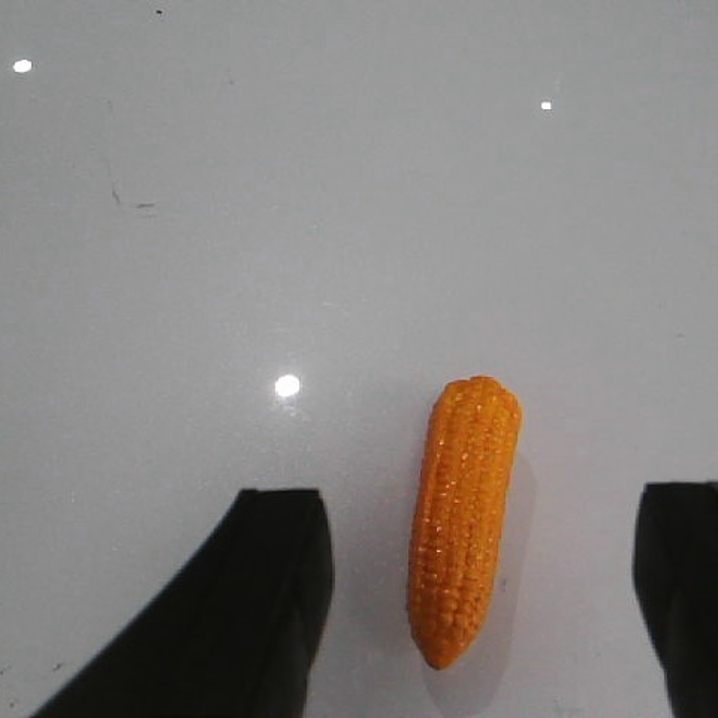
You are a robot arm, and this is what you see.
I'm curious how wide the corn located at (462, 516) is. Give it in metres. 0.041
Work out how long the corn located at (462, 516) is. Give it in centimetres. 13.8
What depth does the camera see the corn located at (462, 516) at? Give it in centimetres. 33.2
